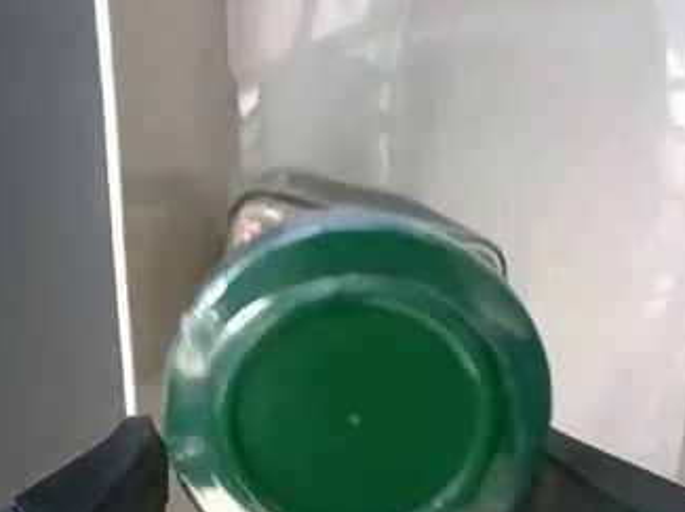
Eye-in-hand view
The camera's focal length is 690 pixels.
the depth at the green-lidded spice jar at (357, 411)? In centimetres, please. Number only.

8.4

Give the up/down error between the gripper's forward axis and the green-lidded spice jar at (357, 411), measured in the wrist camera view. In centimetres, please. Number only. Positive means down.

-1.8

Where does the green-lidded spice jar at (357, 411) sit laterally compared with the fingertips? In centimetres, please. Number only. Positive means left.

-0.1

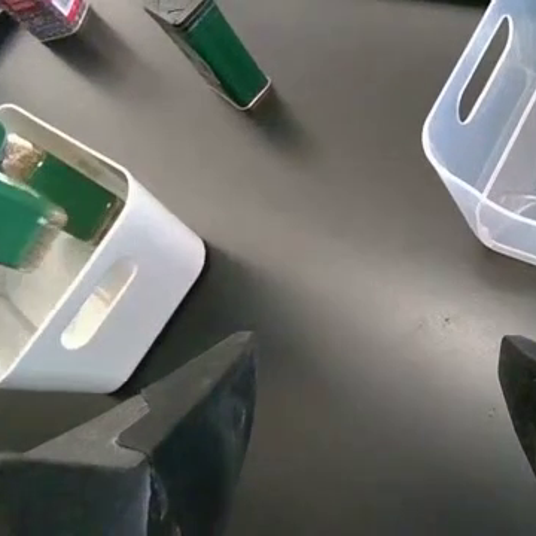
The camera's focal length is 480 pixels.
the depth at the green tin at (210, 52)? In centimetres, please. Number only.

31.7

Give the up/down error between the gripper's forward axis and the green tin at (210, 52), measured in the wrist camera view. In centimetres, please. Number only. Use signs: + is down.

-7.8

Where does the green tin at (210, 52) sit laterally compared with the fingertips? In centimetres, please. Number only. Count left as positive.

+9.3

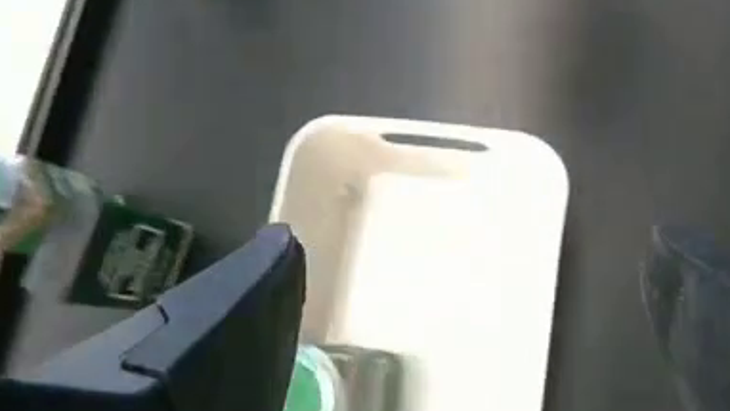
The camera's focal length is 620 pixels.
the depth at the green-lidded jar at (316, 394)? In centimetres, please. Number only.

24.6

Give the up/down error between the gripper's forward axis and the green-lidded jar at (316, 394), measured in the wrist camera view. In centimetres, please. Number only. Use signs: + is down.

+12.1

Where does the green-lidded jar at (316, 394) sit laterally compared with the fingertips? In centimetres, please. Number only. Use signs: + is left.

+5.0

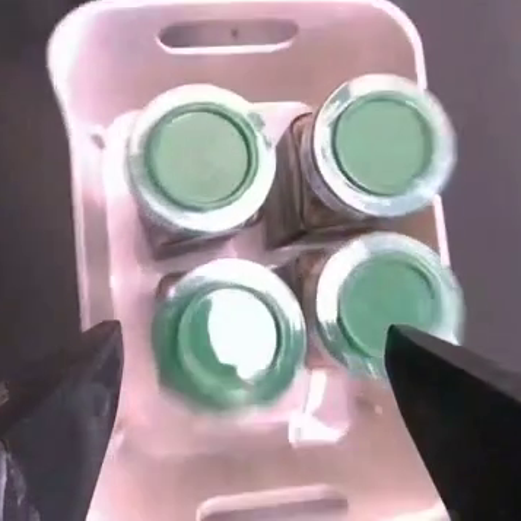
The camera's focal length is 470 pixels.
the depth at the white bin at (222, 32)? In centimetres, please. Number only.

18.3

Give the up/down error between the gripper's forward axis and the white bin at (222, 32), measured in the wrist camera view. In centimetres, please. Number only. Positive means down.

-7.4

Where does the white bin at (222, 32) sit laterally compared with the fingertips? In centimetres, please. Number only. Positive means left.

+0.6

